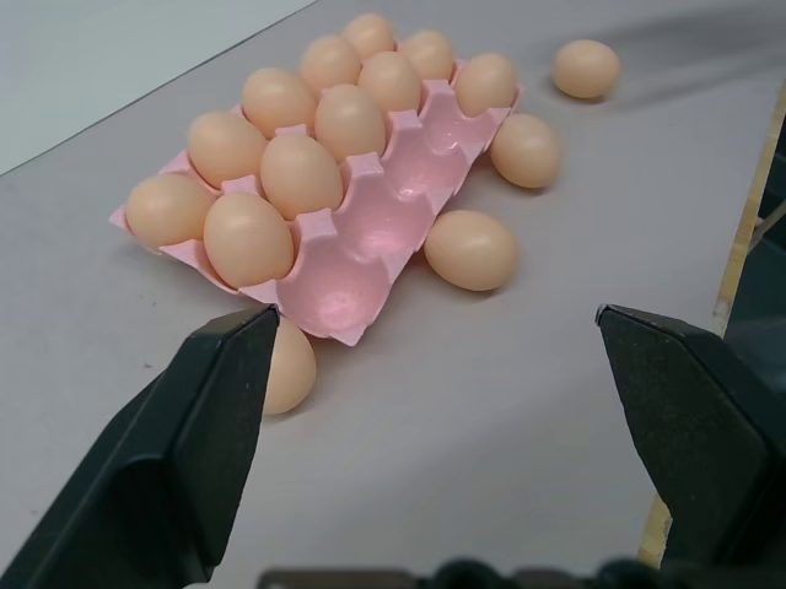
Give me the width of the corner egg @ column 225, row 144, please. 37 mm
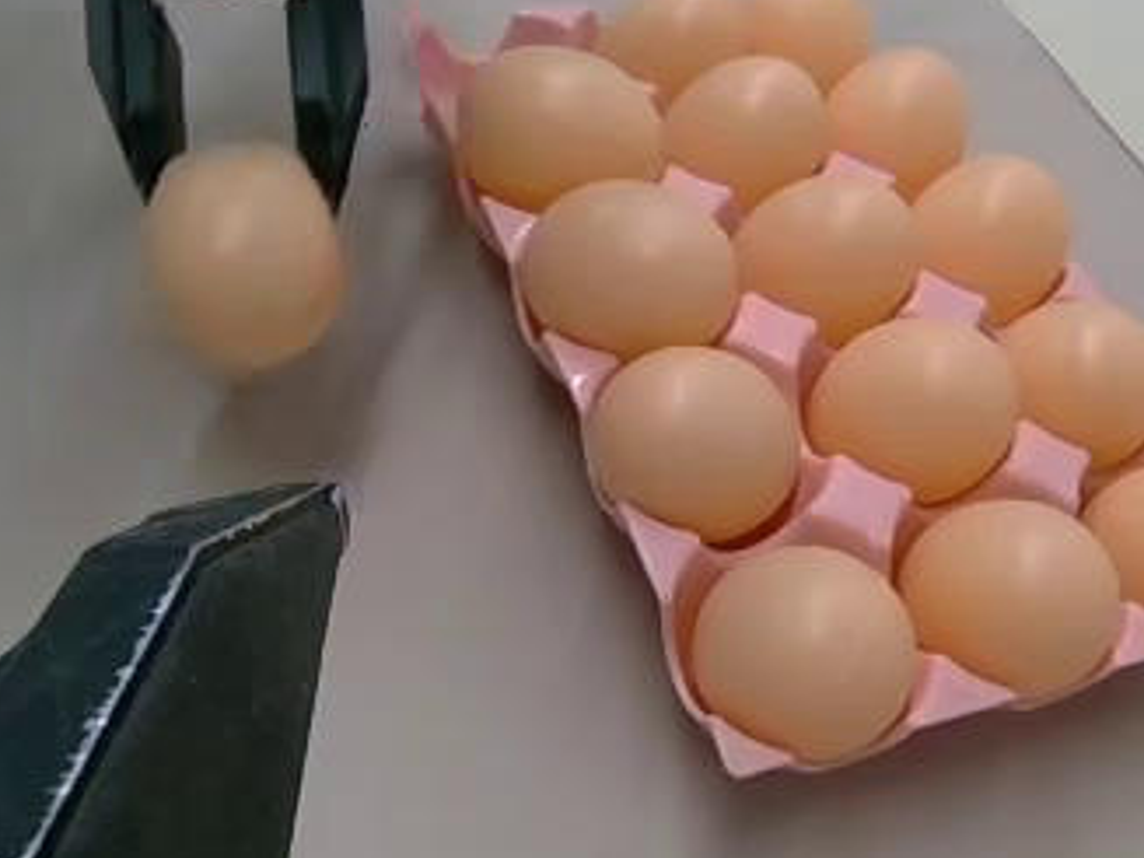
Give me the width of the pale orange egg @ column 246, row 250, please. 37 mm
